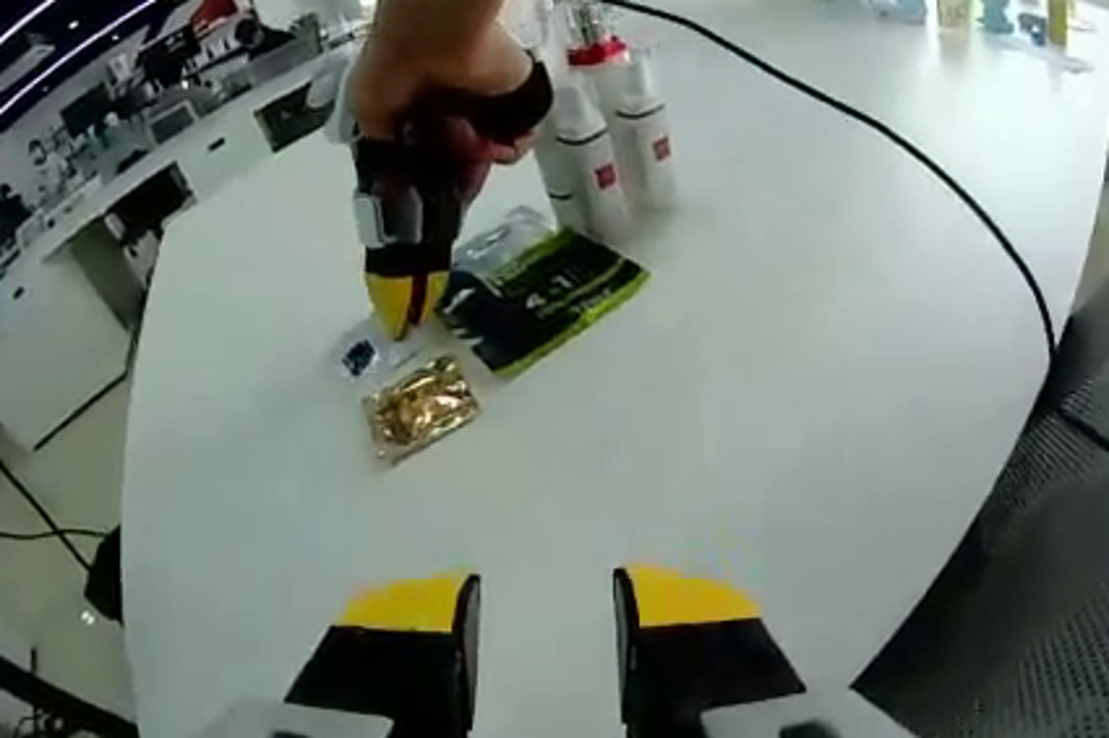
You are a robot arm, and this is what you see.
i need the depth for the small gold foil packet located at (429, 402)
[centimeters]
~31.4 cm
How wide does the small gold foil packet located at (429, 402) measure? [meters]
~0.062 m
